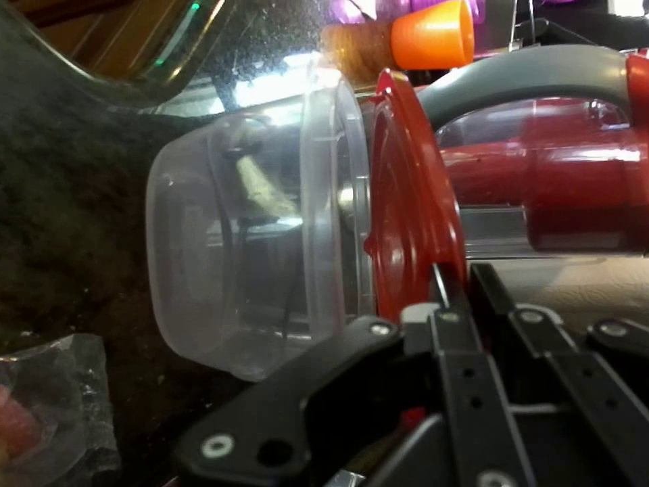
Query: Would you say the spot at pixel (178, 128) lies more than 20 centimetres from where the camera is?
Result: Yes
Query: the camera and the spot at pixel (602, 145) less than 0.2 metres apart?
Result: No
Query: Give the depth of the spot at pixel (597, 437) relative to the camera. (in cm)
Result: 7.6 centimetres
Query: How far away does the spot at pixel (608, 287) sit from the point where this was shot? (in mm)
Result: 507 millimetres
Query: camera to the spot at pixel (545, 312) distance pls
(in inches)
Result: 5.0 inches
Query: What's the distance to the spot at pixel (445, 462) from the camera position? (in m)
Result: 0.078 metres
